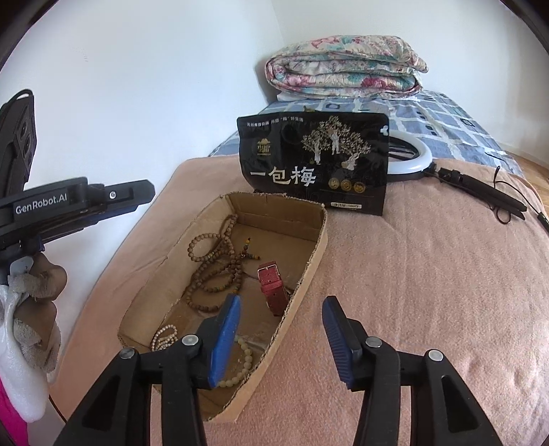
Prompt: How far is the folded floral quilt from me, looking through this camera, in cm? Roughly is fine.
Response: 77 centimeters

Prompt: Estimate depth: point x=240, y=183. (in cm) Roughly is fine.
Response: 46 centimeters

Prompt: Report the depth value at the black snack pouch. (in cm) Roughly is fine.
Response: 31 centimeters

